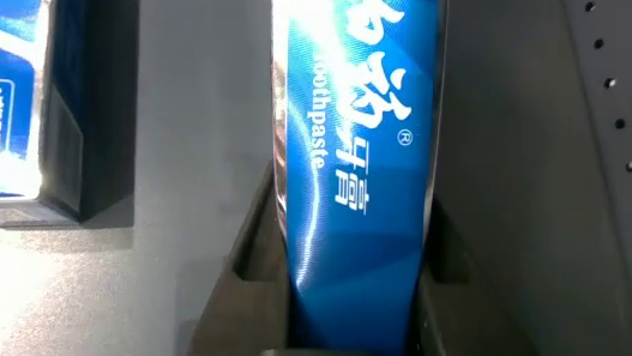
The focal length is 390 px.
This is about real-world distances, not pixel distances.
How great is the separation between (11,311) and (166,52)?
0.351ft

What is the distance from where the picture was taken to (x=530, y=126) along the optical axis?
207 mm

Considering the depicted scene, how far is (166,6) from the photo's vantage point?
168 millimetres

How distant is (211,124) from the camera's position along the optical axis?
158 mm

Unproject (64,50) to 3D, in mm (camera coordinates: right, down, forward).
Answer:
(-74, -37, 115)

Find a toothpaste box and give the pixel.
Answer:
[356,107]

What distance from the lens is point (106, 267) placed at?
132mm

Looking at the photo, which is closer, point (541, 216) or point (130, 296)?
point (130, 296)

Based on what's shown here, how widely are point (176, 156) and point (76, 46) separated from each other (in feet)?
0.160

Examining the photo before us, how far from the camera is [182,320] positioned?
0.136 m

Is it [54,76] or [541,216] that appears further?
[541,216]

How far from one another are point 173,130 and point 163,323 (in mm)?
70

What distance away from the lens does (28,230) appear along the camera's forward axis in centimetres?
12.9

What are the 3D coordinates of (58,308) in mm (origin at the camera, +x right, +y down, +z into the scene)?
(-83, 42, 126)

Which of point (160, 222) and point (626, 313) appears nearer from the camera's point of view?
point (160, 222)

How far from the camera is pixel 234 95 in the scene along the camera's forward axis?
164 millimetres

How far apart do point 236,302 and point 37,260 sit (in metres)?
0.090

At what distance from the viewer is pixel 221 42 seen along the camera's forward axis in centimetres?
16.9
